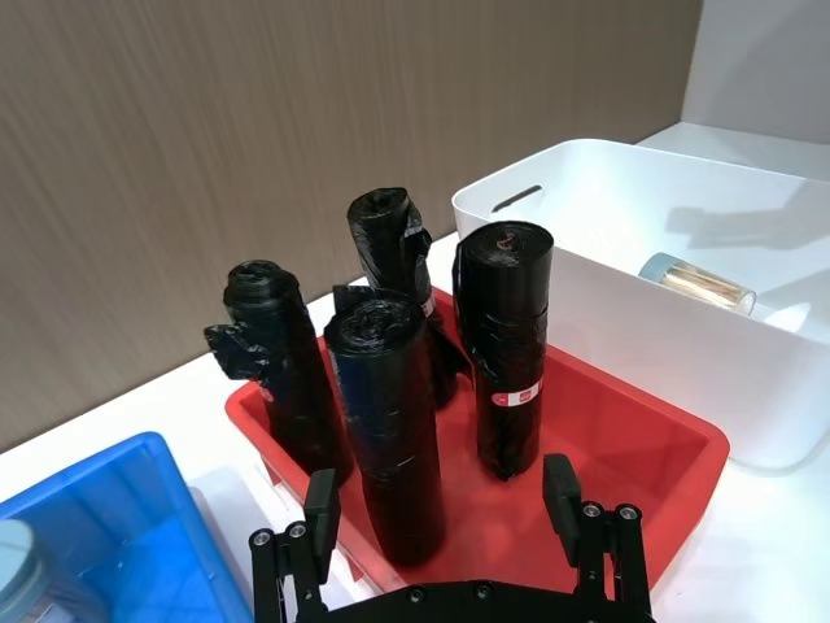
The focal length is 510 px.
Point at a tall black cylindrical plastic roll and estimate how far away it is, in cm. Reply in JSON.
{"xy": [502, 260], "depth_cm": 24.8}
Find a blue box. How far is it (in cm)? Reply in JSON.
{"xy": [117, 518], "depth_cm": 31.2}
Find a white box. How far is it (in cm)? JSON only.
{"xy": [615, 204], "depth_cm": 50.4}
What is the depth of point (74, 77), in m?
0.34
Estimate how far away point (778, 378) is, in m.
0.27
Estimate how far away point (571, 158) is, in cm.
50.4
